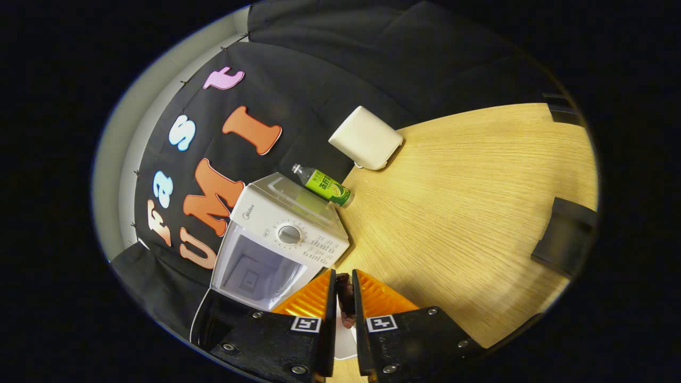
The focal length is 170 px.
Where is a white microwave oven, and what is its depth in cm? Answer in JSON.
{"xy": [281, 240], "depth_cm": 26.8}
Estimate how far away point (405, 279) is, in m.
0.17
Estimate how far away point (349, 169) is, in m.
0.73
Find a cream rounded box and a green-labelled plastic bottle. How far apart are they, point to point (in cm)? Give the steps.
Cream rounded box: pixel (365, 137), depth ≈ 34.9 cm
Green-labelled plastic bottle: pixel (325, 186), depth ≈ 44.2 cm
Offset in the image plane ≈ 15.1 cm
Depth offset = 44.2 - 34.9 = 9.3 cm
Straight-line distance = sqrt(offset in the image plane^2 + depth offset^2) = sqrt(15.1^2 + 9.3^2) = 17.7 cm
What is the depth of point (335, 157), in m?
0.71
